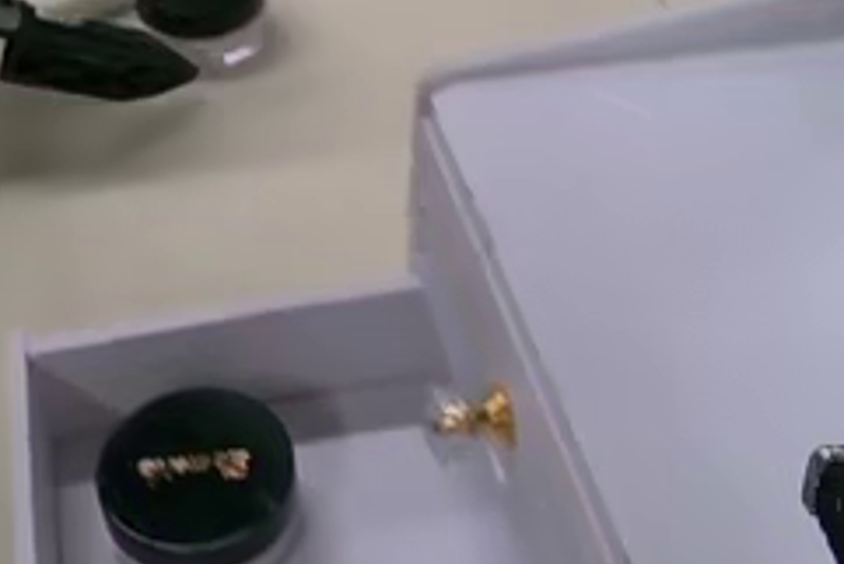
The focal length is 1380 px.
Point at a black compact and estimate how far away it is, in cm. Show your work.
Pixel: (197, 474)
Edges: (99, 493), (295, 493)
Apparent size = 295 - 99 = 196 px
Physical size ≈ 5.0 cm
Depth = focal length × physical size / apparent size = 1380 × 5.0 / 196 = 35.2 cm
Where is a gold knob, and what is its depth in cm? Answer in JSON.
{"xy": [478, 418], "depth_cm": 30.2}
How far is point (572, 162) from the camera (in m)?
0.310
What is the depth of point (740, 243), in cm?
29.2
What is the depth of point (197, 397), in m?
0.364
